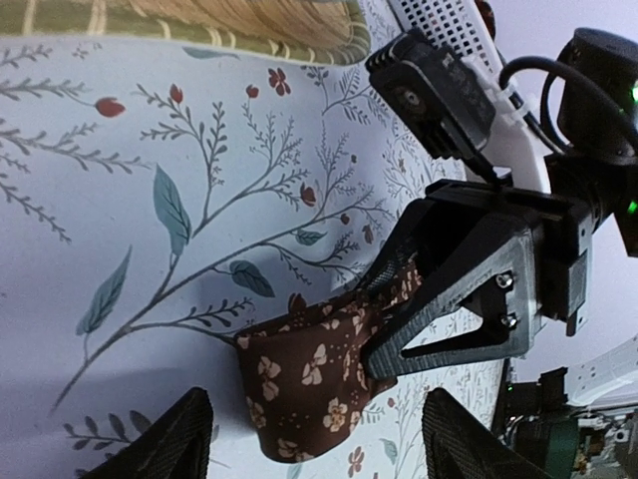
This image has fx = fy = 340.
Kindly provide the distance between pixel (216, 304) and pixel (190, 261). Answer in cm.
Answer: 1.7 centimeters
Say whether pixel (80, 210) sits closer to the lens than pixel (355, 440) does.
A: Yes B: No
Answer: A
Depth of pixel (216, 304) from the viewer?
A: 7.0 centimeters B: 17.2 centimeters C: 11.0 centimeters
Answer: C
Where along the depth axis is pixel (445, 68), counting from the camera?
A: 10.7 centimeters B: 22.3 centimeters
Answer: A
